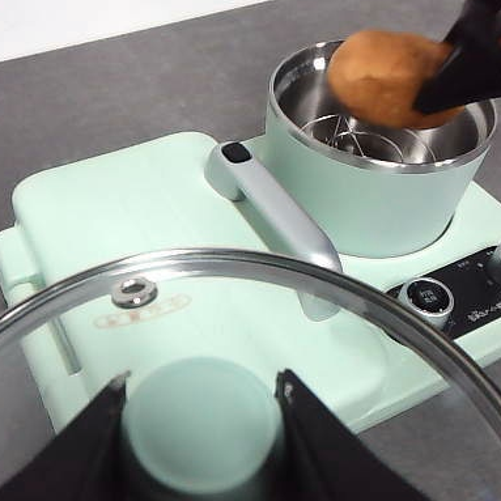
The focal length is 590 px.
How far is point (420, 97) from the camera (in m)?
0.388
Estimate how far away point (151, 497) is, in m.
0.098
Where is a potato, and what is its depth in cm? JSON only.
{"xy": [386, 77], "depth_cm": 38.9}
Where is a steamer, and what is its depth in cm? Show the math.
Pixel: (378, 186)
Opposite edges: (267, 116), (461, 197)
Span in pixels = √((461 - 267)² + (197 - 116)²) = 210 px
Real span ≈ 14.4 cm
Distance = focal length · real span / span in pixels = 590 · 14.4 / 210 = 40.5 cm
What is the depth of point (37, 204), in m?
0.412
